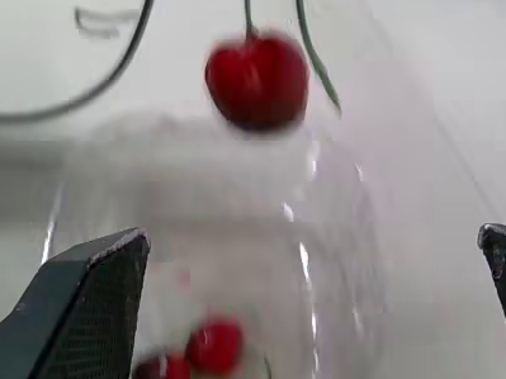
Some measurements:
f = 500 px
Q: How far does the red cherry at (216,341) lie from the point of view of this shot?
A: 0.262 meters
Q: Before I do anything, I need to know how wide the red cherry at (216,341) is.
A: 0.030 meters
